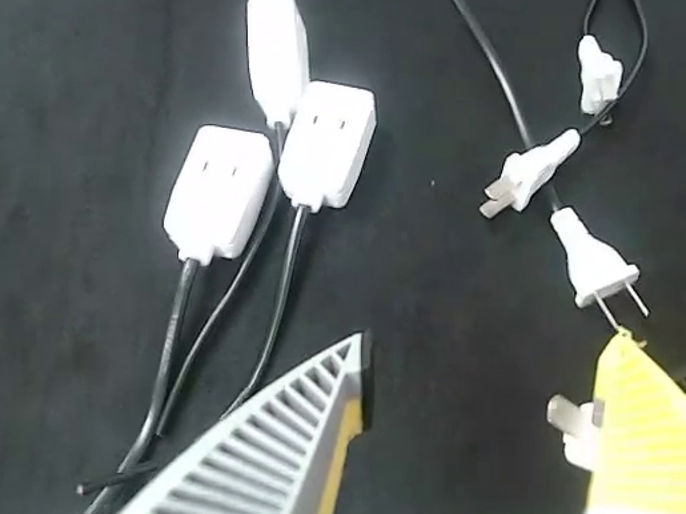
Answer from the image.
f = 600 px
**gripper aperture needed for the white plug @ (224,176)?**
3.3 cm

